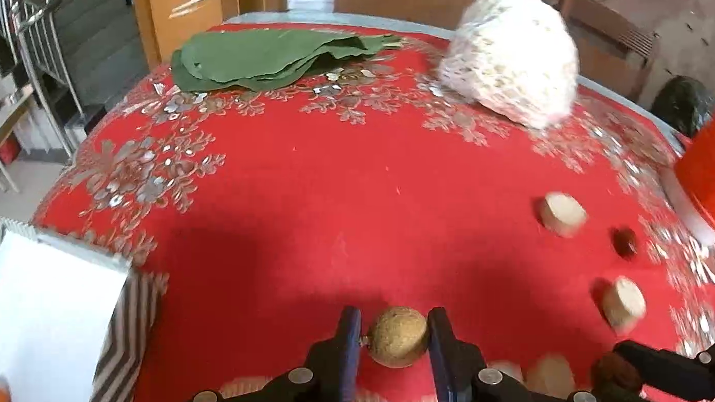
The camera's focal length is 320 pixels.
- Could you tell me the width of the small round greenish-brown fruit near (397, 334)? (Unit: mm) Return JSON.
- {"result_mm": 21}
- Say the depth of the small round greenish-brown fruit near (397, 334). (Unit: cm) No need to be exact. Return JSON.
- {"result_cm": 10}
